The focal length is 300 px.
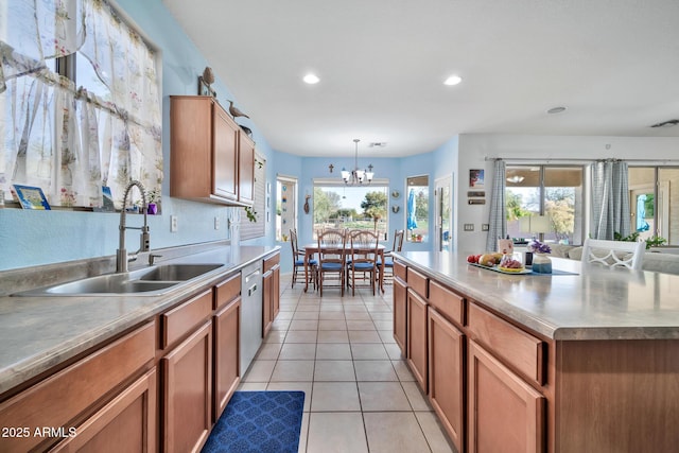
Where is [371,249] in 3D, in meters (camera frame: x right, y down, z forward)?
(0.50, 0.36, 4.64)

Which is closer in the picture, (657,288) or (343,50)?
(657,288)

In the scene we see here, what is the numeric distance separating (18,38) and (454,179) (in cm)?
517

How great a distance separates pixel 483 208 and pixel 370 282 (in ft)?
7.54

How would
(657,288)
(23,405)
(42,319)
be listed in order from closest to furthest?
(23,405), (42,319), (657,288)

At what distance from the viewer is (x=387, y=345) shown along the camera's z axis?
275 centimetres

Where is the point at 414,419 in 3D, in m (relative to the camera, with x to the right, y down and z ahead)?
(0.43, 1.10, 1.71)

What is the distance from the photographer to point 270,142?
5.58 metres

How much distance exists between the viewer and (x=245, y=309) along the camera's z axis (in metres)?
2.03

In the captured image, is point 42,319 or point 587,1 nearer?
point 42,319

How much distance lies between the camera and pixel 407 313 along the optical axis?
7.09ft

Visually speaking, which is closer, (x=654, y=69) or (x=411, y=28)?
(x=411, y=28)

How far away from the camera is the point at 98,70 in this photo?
1.42 meters

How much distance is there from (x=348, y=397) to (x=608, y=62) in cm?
364

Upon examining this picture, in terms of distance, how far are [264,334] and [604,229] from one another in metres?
5.61

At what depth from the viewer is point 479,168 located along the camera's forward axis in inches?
198

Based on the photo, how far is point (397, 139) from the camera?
17.4 feet

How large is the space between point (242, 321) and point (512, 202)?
4.99 meters

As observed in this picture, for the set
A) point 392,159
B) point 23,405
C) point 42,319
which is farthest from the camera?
point 392,159

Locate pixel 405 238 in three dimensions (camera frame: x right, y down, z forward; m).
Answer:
(1.50, 0.26, 6.75)

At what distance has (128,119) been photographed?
1.62m

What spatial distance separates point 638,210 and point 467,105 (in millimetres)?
4054

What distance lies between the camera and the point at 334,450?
1479mm
